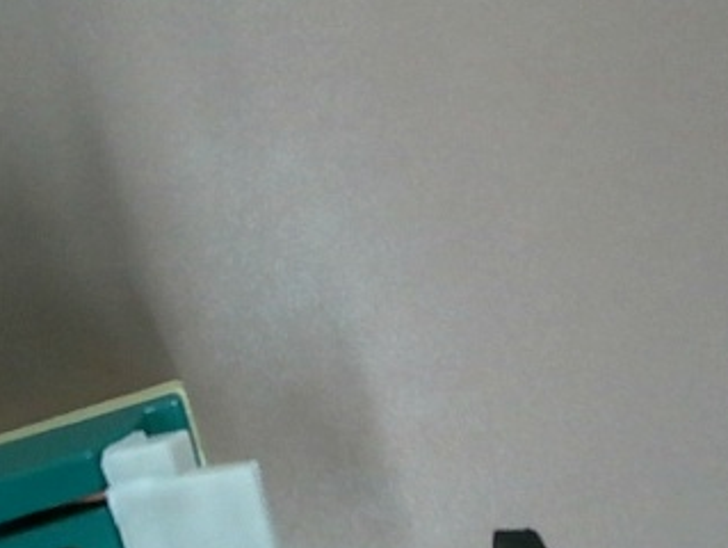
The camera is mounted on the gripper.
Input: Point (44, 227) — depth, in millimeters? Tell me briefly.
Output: The picture puts point (44, 227) at a depth of 205 millimetres.
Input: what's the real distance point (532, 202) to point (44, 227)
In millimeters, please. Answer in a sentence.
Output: Point (44, 227) lies at a distance from point (532, 202) of about 125 millimetres.
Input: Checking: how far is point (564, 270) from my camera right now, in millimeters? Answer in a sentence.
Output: Relative to the camera, point (564, 270) sits at a depth of 239 millimetres.
